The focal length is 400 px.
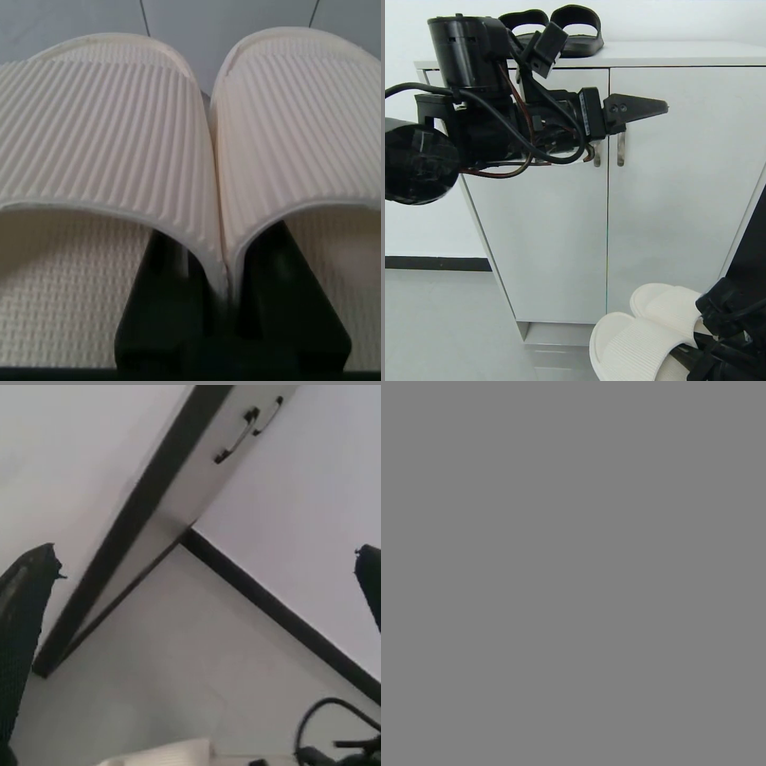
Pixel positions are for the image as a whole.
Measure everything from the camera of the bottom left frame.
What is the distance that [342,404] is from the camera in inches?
30.35

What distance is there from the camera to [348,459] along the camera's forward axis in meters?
0.822

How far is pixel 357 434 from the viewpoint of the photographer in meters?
0.790

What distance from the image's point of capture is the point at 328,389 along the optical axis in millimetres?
765
